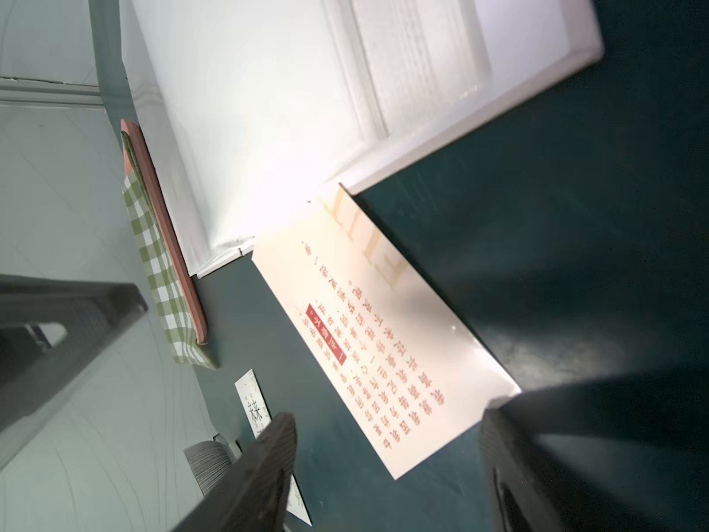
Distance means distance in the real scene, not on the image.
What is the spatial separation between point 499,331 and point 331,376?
0.098 meters

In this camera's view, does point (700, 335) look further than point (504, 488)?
No

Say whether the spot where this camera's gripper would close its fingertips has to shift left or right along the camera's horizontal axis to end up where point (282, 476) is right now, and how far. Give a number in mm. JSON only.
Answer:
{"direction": "left", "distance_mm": 31}

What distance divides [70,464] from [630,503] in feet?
2.705

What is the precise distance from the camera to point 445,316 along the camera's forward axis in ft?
0.296

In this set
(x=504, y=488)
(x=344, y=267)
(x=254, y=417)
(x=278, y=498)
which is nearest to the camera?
(x=504, y=488)

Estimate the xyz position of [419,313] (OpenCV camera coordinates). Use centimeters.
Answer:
(2.2, 1.5, 9.7)

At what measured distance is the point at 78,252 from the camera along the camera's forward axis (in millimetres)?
628

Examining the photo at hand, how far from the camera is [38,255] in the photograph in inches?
23.56

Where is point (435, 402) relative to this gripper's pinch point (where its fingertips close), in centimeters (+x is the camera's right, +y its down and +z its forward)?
(2.0, -0.5, 0.7)

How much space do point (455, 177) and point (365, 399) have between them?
3.95 inches

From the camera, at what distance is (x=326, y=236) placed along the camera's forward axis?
125 millimetres

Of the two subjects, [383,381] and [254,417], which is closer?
[383,381]

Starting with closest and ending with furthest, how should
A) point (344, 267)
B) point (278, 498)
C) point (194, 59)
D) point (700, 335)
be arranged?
1. point (700, 335)
2. point (278, 498)
3. point (344, 267)
4. point (194, 59)

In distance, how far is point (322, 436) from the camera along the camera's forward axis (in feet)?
0.626

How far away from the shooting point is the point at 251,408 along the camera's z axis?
0.304 metres

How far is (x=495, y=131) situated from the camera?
0.066 m

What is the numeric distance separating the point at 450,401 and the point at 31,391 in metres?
0.160

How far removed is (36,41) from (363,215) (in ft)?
2.622

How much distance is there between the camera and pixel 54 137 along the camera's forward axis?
2.113 ft

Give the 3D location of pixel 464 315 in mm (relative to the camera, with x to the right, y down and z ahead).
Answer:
(33, 14, 85)

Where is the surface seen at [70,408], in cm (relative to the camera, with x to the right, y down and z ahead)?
(-51.7, 24.4, 59.7)

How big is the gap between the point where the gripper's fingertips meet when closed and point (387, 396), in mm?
28

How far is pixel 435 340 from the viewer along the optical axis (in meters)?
0.095

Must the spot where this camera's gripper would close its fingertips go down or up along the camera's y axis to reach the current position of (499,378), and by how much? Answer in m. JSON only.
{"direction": "up", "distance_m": 0.020}
